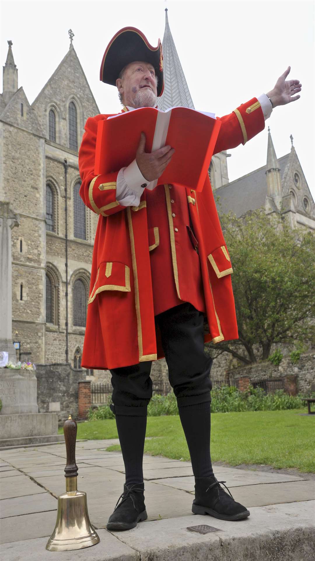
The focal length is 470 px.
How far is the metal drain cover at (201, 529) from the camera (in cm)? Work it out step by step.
Edge pixels: (186, 529), (219, 529)
Physical size ≈ 12.4 cm
Size in the image = 219 - 186 = 33 px
Depth = focal length × physical size / size in the image = 470 × 12.4 / 33 = 176.6 cm
